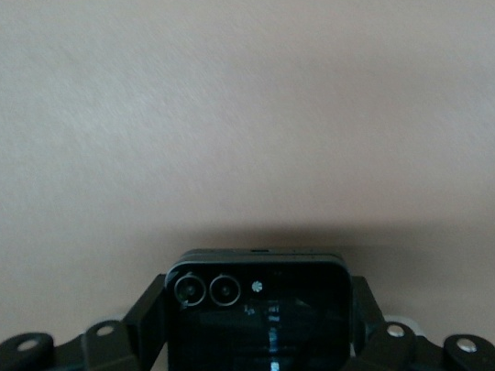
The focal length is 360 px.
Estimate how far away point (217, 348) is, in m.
0.13
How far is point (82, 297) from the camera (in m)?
0.16
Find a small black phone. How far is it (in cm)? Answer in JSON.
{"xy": [248, 309], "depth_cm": 13.2}
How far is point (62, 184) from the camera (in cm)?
16.2
